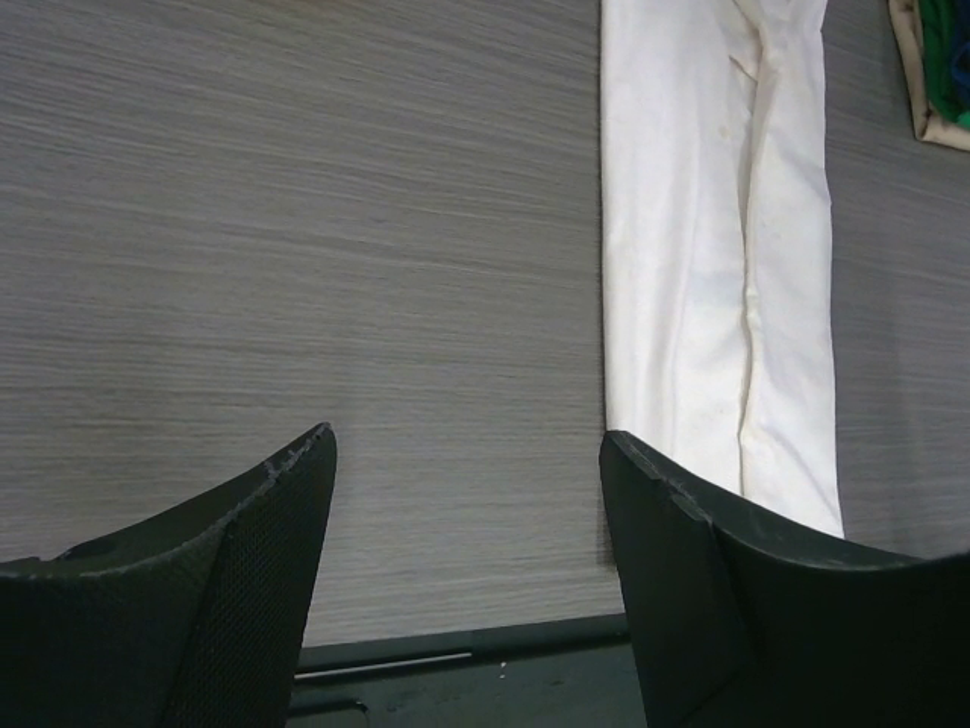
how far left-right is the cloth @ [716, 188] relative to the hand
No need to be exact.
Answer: Right: 191 millimetres.
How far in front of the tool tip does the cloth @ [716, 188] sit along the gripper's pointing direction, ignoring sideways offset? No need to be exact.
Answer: 332 millimetres.
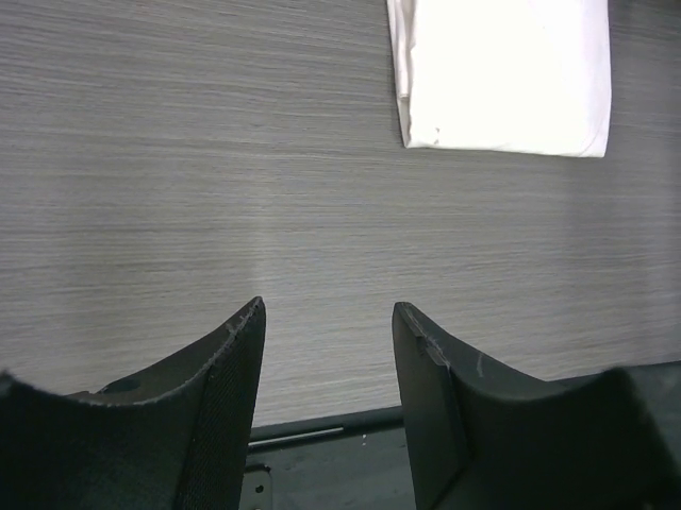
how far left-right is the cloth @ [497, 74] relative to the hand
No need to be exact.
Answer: Right: 159 millimetres.
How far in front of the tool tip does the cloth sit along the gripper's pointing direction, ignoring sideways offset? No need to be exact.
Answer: 316 millimetres.
